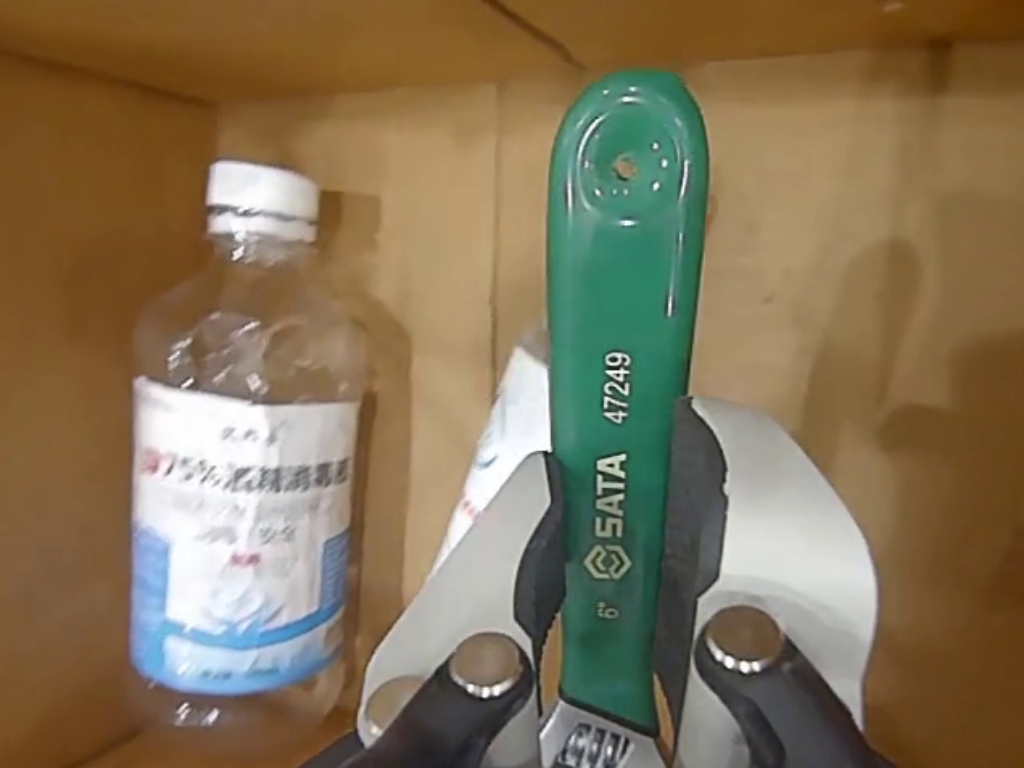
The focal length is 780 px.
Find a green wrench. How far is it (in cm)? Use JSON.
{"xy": [627, 260], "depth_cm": 10.8}
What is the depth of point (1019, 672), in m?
0.20
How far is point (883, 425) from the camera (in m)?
0.20
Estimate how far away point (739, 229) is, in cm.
20.5
